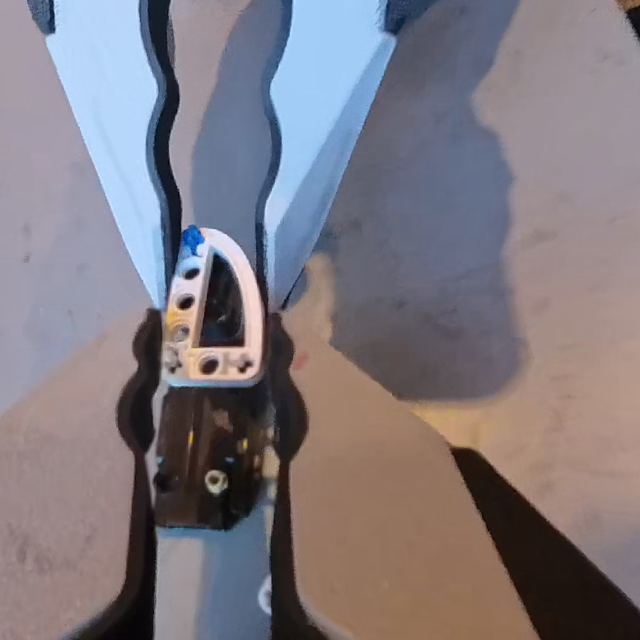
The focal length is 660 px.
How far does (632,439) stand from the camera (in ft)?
0.576

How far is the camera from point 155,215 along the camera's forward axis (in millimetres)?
145

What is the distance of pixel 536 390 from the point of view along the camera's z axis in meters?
0.185

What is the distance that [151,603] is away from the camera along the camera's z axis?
7.5 centimetres

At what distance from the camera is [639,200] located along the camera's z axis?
206 mm

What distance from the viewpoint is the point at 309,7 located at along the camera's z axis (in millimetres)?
137

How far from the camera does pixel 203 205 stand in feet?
0.760
